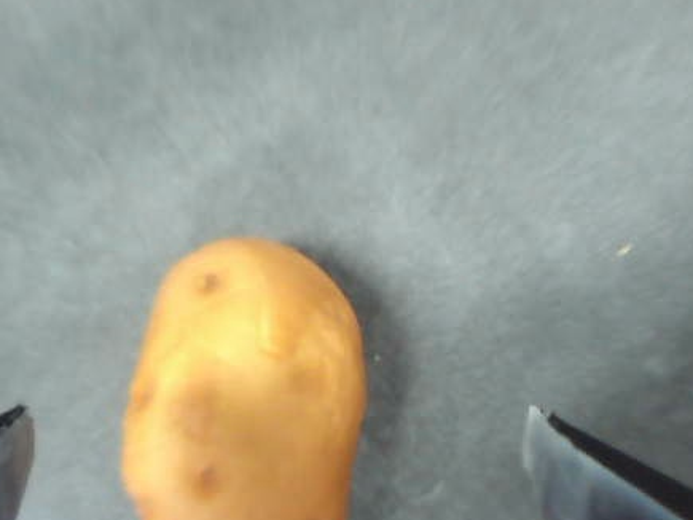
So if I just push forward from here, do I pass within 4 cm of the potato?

Yes

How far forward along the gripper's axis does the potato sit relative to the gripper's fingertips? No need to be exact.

3 cm or so.

